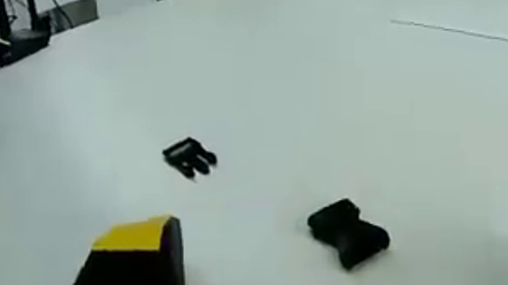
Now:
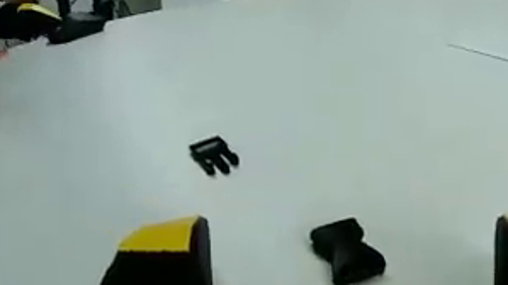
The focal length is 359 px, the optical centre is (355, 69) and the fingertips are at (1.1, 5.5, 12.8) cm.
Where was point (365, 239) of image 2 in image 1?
[362, 217]
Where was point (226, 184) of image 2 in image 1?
[207, 183]
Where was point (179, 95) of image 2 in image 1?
[138, 103]
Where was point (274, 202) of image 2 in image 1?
[261, 195]
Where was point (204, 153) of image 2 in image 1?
[179, 156]
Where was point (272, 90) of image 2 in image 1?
[234, 85]
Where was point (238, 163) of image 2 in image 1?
[216, 161]
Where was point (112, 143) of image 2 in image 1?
[79, 161]
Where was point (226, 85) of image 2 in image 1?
[186, 85]
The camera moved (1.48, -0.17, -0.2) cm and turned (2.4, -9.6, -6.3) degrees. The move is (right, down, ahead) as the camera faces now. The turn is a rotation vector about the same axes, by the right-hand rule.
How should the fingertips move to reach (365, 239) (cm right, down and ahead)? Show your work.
Same point in image 1: (362, 217)
Lens distortion: large, but it mostly cancels out here
Corrected for the turn = (362, 217) rotated by (-2.4, 9.6, 6.3) degrees = (406, 240)
Disparity in x = 406 - 365 = 41 px
Pixels from centre = 406 - 355 = 51 px
Depth = (focal length * move right - pixels from centre * move ahead) / disparity = (359 * 1.48 - 51 * (-0.2)) / 41 = (531.32 - (-10.2)) / 41 = 541.52 / 41 = 13.2 cm
Right of the camera ~ 0.4 cm
Down from the camera ~ 6.8 cm
From the fingertips = (right, down, depth) - fingertips = (0.4, 6.8, 13.2) - (1.1, 5.5, 12.8) = (-0.7, 1.3, 0.4) cm
Between the fingers? maybe
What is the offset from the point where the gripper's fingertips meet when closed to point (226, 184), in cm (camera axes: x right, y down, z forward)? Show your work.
Same point in image 1: (207, 183)
Lens distortion: too large to triangulate
Depth by eye ~ 16.7 cm
Right of the camera ~ -6.5 cm
Down from the camera ~ 5.8 cm
From the fingertips = (right, down, depth) - fingertips = (-6.5, 5.8, 16.7) - (1.1, 5.5, 12.8) = (-7.6, 0.3, 3.9) cm
Between the fingers? no
